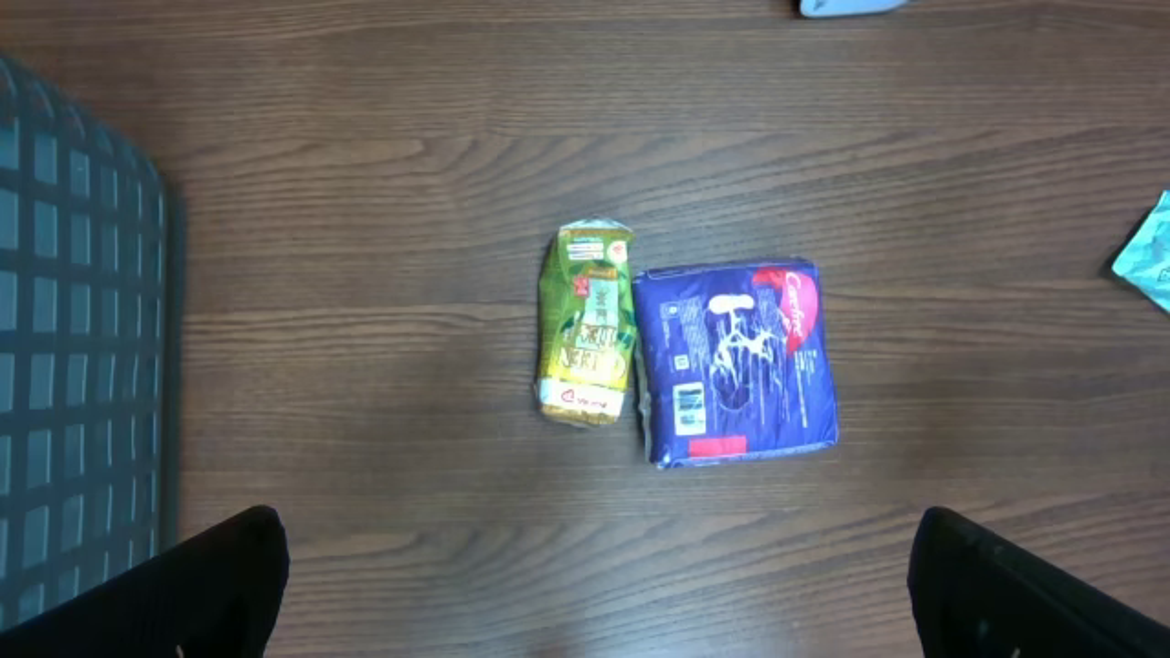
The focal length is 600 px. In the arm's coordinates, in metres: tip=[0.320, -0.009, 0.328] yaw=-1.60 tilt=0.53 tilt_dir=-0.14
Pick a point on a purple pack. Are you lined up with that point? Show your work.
Purple pack: at (737, 403)
Spot straight below the gripper: (555, 413)
Gap right in the picture ≈ 0.115 m
Gap up in the picture ≈ 0.009 m
Picture right, in the arm's axes = (cos(yaw), sin(yaw)) = (cos(-1.60), sin(-1.60)) = (-0.029, -1.000)
Picture up, in the arm's axes = (-sin(yaw), cos(yaw)) = (1.000, -0.029)
Move = gap right * picture right + gap up * picture up = 0.115 * (-0.029, -1.000) + 0.009 * (1.000, -0.029) = (0.006, -0.115) m
Target = tip + move = (0.320, -0.009) + (0.006, -0.115) = (0.326, -0.124) m
Distance to move = sqrt(0.006^2 + (-0.115)^2) = 0.115 m
Lined up (within 0.02 m)? 0.115 >= 0.02, so no
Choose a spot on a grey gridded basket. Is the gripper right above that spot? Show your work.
Grey gridded basket: at (92, 229)
Spot straight below the gripper: (555, 413)
Gap right in the picture ≈ -0.261 m
Gap up in the picture ≈ 0.104 m
Picture right, in the arm's axes = (cos(yaw), sin(yaw)) = (cos(-1.60), sin(-1.60)) = (-0.029, -1.000)
Picture up, in the arm's axes = (-sin(yaw), cos(yaw)) = (1.000, -0.029)
Move = gap right * picture right + gap up * picture up = -0.261 * (-0.029, -1.000) + 0.104 * (1.000, -0.029) = (0.112, 0.258) m
Target = tip + move = (0.320, -0.009) + (0.112, 0.258) = (0.432, 0.249) m
Distance to move = sqrt(0.112^2 + 0.258^2) = 0.281 m
Lined up (within 0.02 m)? 0.281 >= 0.02, so no
